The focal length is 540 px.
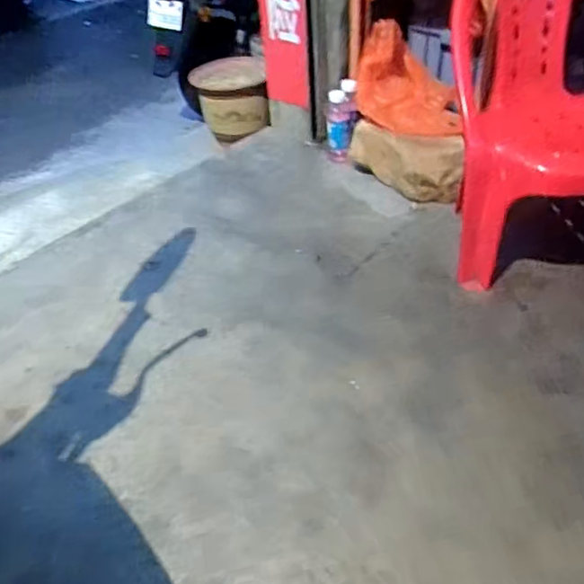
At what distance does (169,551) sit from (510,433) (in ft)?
1.939

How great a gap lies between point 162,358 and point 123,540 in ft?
1.166

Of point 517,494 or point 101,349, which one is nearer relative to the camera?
point 517,494

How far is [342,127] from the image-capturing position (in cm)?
161.8

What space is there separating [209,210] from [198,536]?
89.3 cm

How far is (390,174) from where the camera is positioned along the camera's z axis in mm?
1462

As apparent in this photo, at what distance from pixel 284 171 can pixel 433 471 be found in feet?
3.184

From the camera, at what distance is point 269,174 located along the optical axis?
5.098ft

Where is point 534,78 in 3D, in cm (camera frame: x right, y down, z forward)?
(53.8, -47.4, 121.0)

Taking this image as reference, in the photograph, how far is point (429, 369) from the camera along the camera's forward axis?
1.010 m

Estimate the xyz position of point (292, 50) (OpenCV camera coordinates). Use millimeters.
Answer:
(1, -730, 1648)

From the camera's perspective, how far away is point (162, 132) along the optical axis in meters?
2.470

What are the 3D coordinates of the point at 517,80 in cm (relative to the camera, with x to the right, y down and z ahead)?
(49.7, -46.7, 120.2)

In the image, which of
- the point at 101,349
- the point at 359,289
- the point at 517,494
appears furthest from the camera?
the point at 359,289

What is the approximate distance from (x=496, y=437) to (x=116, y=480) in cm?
64.5

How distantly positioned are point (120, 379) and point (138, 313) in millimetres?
198

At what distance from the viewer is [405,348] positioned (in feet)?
3.465

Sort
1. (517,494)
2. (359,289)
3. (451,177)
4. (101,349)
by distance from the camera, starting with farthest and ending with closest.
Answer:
(451,177), (359,289), (101,349), (517,494)

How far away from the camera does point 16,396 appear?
103.4 centimetres

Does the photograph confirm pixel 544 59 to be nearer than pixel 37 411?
No

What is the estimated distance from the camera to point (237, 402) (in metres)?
0.975

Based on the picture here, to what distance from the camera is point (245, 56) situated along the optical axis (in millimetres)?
2330
